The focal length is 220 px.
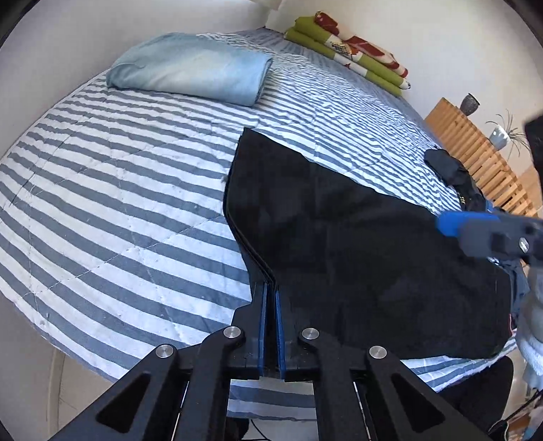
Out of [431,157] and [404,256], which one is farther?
[431,157]

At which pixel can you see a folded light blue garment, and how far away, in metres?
(192, 67), 0.282 metres

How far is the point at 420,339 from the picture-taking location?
0.596 feet

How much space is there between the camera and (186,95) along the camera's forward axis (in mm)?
294

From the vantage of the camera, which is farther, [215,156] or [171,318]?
[215,156]

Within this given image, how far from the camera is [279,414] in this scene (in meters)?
0.108

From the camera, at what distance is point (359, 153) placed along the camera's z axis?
0.365m

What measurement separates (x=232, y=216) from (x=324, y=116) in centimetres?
32.5

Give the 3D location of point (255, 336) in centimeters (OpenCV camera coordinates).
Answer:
(-0.6, 4.3, 7.3)

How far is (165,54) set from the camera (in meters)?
0.271

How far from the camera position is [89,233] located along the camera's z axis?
147mm

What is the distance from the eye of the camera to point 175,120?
0.254 metres

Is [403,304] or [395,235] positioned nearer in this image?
[403,304]

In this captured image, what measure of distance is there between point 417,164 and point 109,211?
0.619 meters

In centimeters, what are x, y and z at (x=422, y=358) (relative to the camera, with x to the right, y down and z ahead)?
(17.5, 15.6, 17.2)

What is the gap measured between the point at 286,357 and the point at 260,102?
1.247ft

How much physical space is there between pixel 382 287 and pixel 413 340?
77 millimetres

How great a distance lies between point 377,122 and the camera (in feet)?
1.729

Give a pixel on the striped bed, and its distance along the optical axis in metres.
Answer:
(127,202), 0.179 metres
